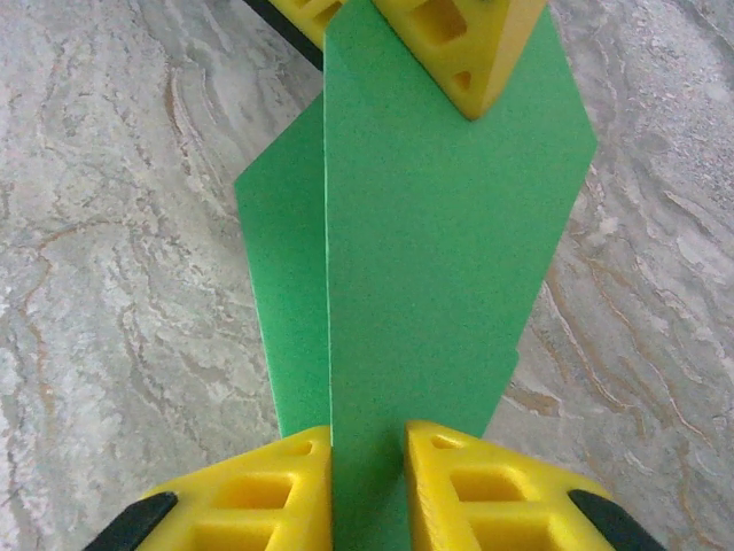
The gripper-frame move from the fingertips to the green paper at (x=279, y=189) is 27mm to the left, 39mm up and 58mm forward.
